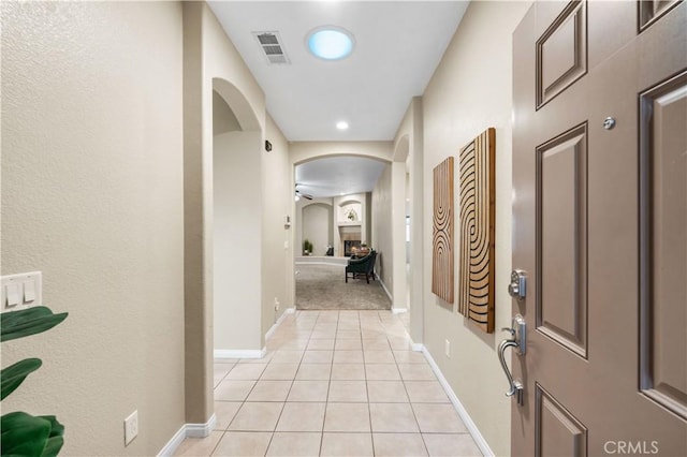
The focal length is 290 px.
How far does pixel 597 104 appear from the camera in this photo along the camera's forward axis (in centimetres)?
68

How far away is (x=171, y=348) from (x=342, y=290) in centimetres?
501

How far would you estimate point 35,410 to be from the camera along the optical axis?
0.96m

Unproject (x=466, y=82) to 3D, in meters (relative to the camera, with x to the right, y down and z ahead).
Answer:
(0.83, -0.98, 1.95)

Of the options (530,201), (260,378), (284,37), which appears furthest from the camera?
(260,378)

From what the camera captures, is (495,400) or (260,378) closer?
(495,400)

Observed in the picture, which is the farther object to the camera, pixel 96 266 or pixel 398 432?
pixel 398 432

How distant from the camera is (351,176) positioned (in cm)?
804

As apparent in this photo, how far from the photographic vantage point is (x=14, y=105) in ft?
2.97

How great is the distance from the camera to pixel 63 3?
1064 mm

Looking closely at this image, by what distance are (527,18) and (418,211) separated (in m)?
2.30

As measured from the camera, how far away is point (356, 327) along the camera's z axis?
158 inches

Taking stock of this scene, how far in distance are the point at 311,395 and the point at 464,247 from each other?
165 centimetres

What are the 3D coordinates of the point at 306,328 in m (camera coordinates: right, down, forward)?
(-0.51, 1.37, 3.97)

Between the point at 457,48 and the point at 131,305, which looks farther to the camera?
the point at 457,48

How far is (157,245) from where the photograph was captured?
157cm

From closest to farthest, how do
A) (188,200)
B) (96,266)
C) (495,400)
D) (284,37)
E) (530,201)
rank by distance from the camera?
(530,201)
(96,266)
(495,400)
(188,200)
(284,37)

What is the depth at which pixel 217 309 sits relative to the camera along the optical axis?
2.98 metres

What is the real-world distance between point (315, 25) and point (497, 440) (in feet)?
9.16

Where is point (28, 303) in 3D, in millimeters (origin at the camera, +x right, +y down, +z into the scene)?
(-1006, 238, 928)

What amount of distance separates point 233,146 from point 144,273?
6.24 ft

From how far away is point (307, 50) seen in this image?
7.64ft

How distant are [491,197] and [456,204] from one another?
538 mm
